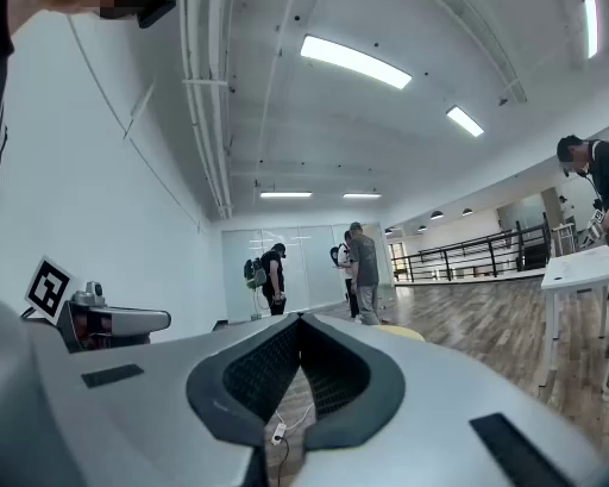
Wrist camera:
Question: How much distance separates the camera from pixel [446, 281] (meters)? A rough figure will do. Leave out the unit.
Answer: 4.3

Question: distance pixel [154, 131] and pixel [333, 266]
Give it in meters. A rough figure will do. Leave out the unit.
Answer: 5.1

Question: Give the depth of pixel [154, 131] relative to the camera. Give it in meters. A rough figure will do. Leave out the unit.
Answer: 1.2

